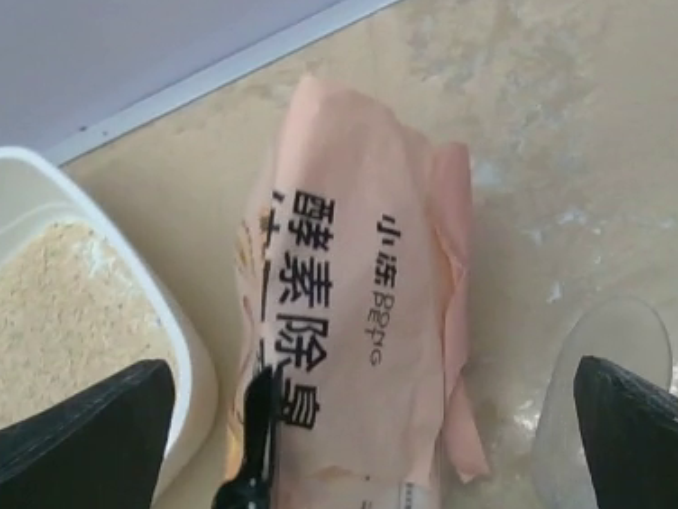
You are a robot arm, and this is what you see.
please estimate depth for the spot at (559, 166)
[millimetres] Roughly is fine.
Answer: 444
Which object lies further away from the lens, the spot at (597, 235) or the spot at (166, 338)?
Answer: spot at (166, 338)
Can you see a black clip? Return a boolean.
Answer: True
